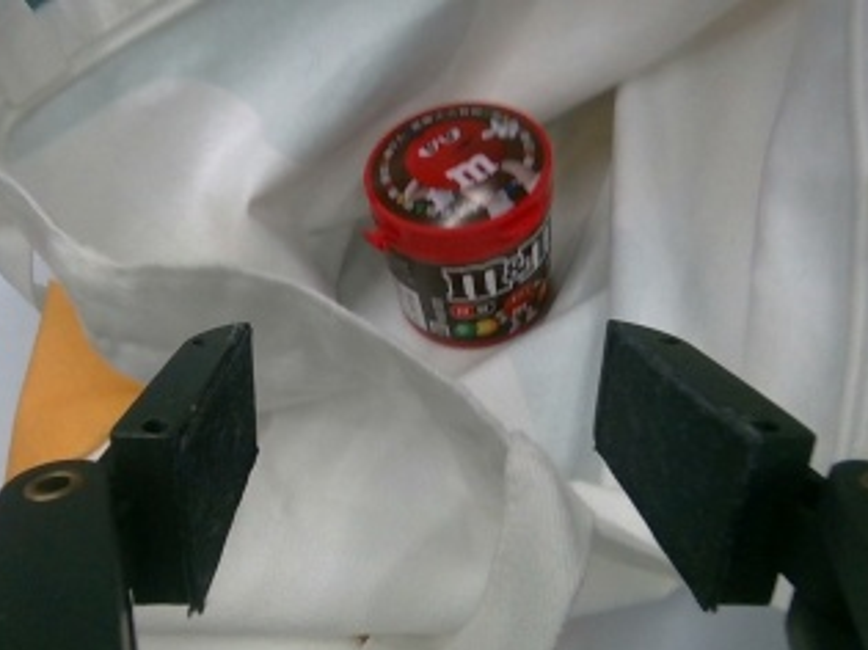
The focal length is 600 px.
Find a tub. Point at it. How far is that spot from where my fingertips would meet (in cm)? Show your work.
Where the fingertips would meet: at (418, 365), depth ~ 11.2 cm
Tub: at (467, 227), depth ~ 18.7 cm
Ahead = object depth - fingertip depth = 18.7 - 11.2 = 7.5 cm
Right of the fingertips ~ 2.2 cm
Down from the fingertips ~ -3.9 cm
Distance = sqrt(ahead**2 + right**2 + down**2) = sqrt(7.5**2 + 2.2**2 + (-3.9)**2) = 8.7 cm
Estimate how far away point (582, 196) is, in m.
0.267
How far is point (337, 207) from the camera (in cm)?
25.0
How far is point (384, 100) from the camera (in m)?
0.231
